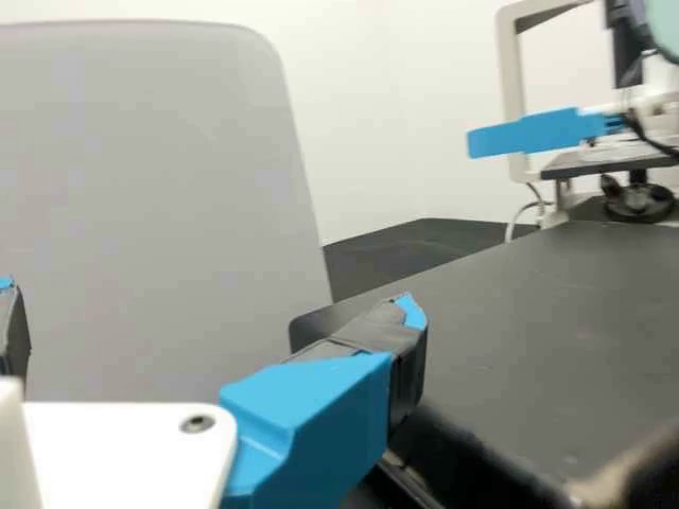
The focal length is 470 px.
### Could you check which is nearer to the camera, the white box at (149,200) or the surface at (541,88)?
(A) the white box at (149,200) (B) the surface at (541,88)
A

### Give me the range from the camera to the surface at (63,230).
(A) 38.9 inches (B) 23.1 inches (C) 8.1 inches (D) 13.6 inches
D

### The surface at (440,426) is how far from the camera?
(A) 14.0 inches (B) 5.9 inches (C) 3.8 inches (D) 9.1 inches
D

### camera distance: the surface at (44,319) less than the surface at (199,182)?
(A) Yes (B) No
A

